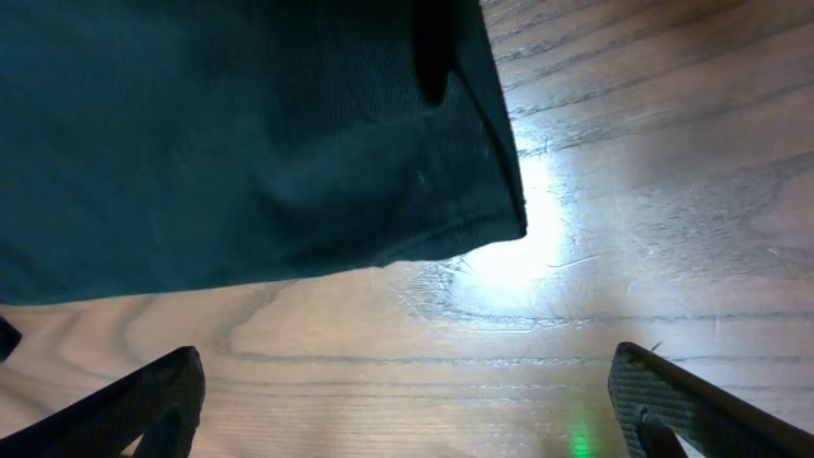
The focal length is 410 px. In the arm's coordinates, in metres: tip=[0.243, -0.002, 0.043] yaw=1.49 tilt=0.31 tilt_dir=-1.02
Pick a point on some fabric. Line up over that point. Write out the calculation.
Fabric: pixel (252, 140)
Going straight down, the gripper lands at: (446, 238)
Gap right in the picture ≈ -0.066 m
Gap up in the picture ≈ 0.028 m
Picture right, in the arm's axes = (cos(yaw), sin(yaw)) = (cos(1.49), sin(1.49)) = (0.081, 0.997)
Picture up, in the arm's axes = (-sin(yaw), cos(yaw)) = (-0.997, 0.081)
Move = gap right · picture right + gap up · picture up = -0.066 · (0.081, 0.997) + 0.028 · (-0.997, 0.081) = (-0.033, -0.064) m
Target = tip + move = (0.243, -0.002) + (-0.033, -0.064) = (0.210, -0.066) m
Distance to move = √((-0.033)² + (-0.064)²) = 0.072 m
Lined up to begin with (within 0.02 m)? 0.072 ≥ 0.02, so no
